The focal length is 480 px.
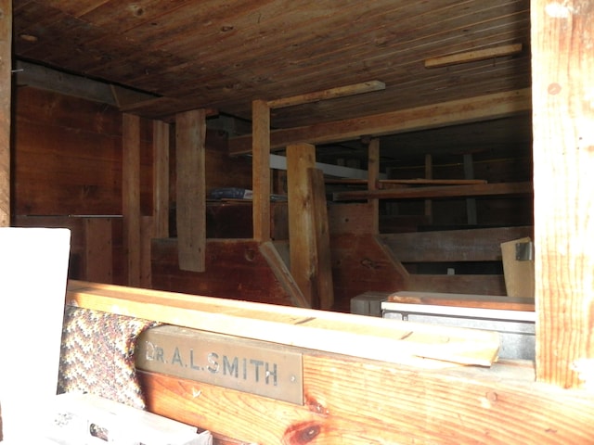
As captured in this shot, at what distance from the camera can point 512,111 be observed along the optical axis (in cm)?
294

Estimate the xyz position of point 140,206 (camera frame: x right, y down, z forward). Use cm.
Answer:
(-120, -12, 371)

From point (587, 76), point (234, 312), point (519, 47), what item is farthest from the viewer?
point (519, 47)

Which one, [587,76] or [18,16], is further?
[18,16]

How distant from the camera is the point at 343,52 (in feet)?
7.72

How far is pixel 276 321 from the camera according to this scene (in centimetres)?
90

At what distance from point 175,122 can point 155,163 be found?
1.28ft

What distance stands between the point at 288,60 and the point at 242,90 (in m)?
0.61

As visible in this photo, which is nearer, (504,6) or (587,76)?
(587,76)

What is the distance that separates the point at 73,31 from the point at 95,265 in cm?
182

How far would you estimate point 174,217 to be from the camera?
389 cm

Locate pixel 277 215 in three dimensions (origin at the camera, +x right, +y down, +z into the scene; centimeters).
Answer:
(-14, -5, 339)

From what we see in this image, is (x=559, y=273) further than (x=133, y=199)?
No

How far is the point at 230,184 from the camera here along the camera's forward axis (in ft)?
14.8

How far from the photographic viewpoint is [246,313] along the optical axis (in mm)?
984

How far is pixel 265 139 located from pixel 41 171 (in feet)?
4.77

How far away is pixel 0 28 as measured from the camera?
4.82ft

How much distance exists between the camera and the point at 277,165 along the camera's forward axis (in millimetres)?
4363

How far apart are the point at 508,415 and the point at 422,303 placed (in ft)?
1.97

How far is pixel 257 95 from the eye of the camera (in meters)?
3.15

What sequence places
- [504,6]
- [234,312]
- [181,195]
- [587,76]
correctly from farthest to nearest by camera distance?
[181,195], [504,6], [234,312], [587,76]

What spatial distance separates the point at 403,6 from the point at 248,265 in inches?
73.7

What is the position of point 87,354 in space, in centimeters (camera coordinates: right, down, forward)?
(-45, 29, 105)
